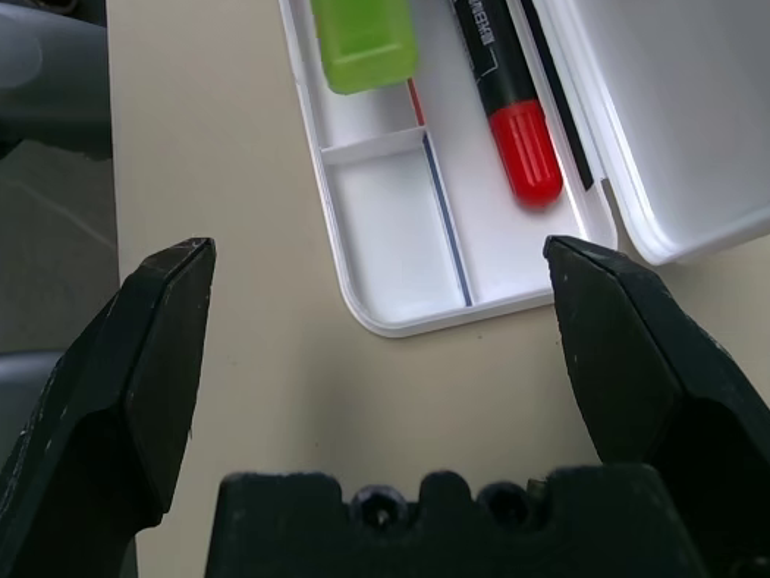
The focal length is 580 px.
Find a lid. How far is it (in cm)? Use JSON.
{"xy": [678, 31], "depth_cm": 13.2}
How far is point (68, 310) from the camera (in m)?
0.99
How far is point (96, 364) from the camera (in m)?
0.08
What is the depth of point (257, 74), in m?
0.21
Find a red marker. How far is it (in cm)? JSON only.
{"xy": [499, 65], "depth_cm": 18.5}
